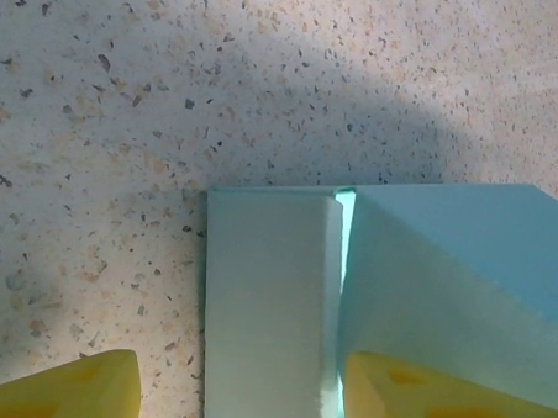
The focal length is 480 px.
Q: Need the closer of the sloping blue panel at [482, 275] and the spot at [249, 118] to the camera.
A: The sloping blue panel at [482, 275] is in front.
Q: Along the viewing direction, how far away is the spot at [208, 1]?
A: 13.1 centimeters or so.
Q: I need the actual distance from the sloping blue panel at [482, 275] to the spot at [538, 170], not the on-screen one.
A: It comes to 28.9 centimeters.
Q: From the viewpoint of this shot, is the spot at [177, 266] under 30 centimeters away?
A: Yes
